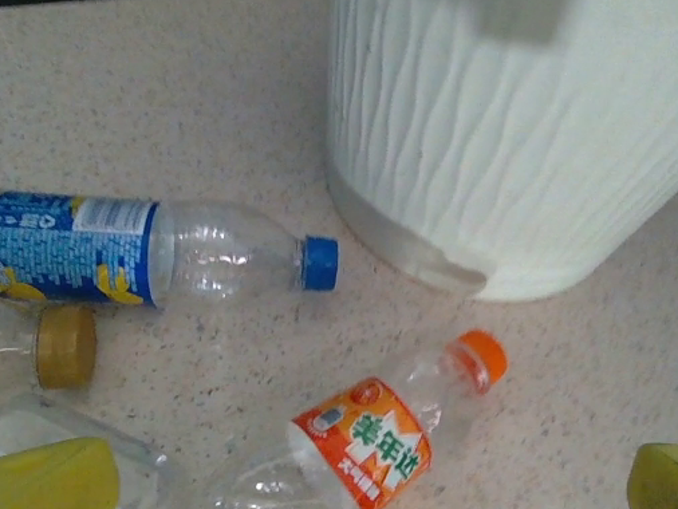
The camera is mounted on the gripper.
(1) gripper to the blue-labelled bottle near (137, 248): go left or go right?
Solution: left
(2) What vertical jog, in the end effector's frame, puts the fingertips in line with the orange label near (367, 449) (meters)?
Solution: down 0.087
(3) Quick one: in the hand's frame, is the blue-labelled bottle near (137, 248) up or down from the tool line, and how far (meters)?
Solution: down 0.030
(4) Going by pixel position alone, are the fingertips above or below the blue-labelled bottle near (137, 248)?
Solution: below
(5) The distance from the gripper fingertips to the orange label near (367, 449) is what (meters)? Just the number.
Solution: 0.126
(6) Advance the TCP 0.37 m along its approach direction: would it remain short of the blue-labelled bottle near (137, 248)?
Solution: no
